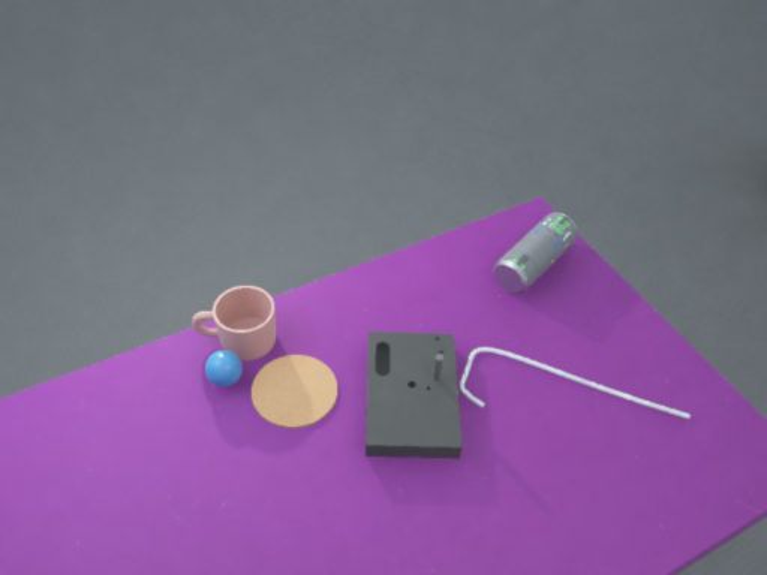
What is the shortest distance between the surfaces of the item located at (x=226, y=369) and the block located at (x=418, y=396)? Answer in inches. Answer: Approximately 5.8 in.
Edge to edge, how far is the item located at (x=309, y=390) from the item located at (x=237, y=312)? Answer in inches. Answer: Approximately 0.6 in.
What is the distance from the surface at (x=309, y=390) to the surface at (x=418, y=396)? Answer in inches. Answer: Approximately 5.2 in.
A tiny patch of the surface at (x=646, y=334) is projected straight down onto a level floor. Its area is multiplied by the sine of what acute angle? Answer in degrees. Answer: Approximately 90 degrees.
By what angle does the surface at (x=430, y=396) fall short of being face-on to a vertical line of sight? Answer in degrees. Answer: Approximately 1 degree.
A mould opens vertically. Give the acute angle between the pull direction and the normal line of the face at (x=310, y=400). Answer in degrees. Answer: Approximately 0 degrees.
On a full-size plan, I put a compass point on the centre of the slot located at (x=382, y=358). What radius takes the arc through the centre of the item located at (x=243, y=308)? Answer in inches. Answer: Approximately 6.8 in.
